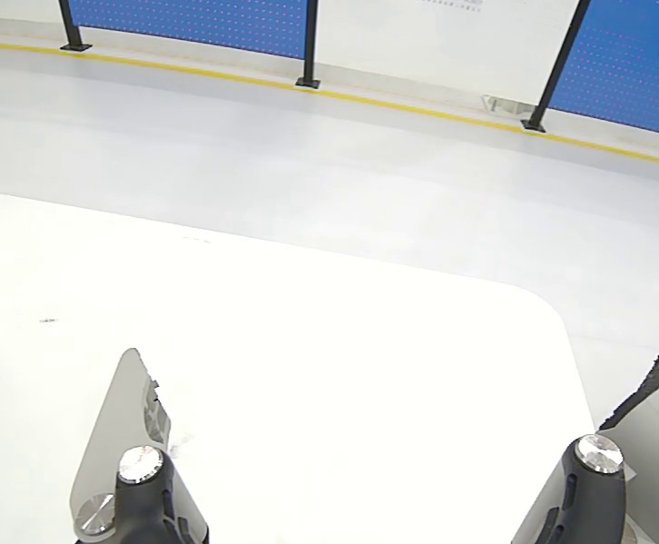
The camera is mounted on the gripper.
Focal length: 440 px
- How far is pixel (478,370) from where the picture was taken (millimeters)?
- 334 millimeters.
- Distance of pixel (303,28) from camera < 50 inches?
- No.
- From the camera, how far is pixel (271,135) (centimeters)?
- 214.3 centimeters.
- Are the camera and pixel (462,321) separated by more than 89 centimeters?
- No.
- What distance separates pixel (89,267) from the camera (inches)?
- 15.9 inches.
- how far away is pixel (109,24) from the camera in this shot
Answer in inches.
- 103.4 inches.
